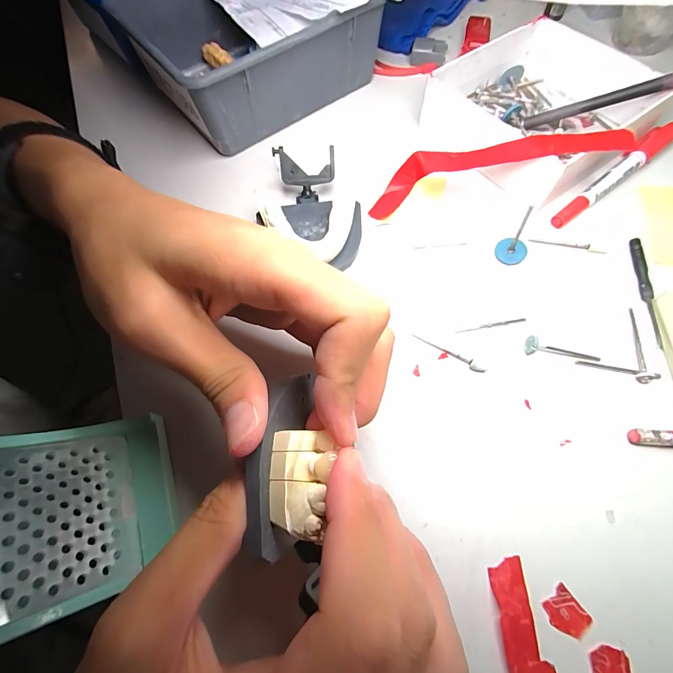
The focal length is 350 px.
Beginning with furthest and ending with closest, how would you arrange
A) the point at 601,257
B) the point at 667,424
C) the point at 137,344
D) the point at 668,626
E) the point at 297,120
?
the point at 297,120
the point at 601,257
the point at 667,424
the point at 668,626
the point at 137,344

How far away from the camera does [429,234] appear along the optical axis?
0.791 feet

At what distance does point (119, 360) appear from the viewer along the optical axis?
21.7cm

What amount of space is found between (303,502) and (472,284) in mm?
175

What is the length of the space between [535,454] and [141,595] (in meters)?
0.181

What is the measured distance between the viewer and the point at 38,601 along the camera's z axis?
13.2 cm

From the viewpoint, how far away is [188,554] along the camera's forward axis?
108 millimetres

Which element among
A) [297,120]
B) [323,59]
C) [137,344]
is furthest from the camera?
[297,120]

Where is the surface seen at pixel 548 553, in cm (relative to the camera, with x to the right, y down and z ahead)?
(9.9, 10.1, 16.2)

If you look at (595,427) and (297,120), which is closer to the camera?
(595,427)

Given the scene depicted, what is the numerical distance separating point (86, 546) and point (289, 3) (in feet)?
1.267

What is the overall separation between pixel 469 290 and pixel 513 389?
0.068 metres

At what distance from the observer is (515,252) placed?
226 millimetres

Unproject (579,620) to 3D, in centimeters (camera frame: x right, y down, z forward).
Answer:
(10.5, 12.3, 15.0)

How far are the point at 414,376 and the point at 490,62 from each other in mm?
273

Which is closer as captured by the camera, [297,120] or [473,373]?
[473,373]

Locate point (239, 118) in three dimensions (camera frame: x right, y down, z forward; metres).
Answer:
(-0.073, -0.162, 0.258)

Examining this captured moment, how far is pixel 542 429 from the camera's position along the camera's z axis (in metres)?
0.185

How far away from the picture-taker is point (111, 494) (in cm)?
16.6

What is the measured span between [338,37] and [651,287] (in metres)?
0.274

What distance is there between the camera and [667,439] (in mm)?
173

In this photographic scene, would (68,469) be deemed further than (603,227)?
No

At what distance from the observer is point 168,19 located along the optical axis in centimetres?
29.8
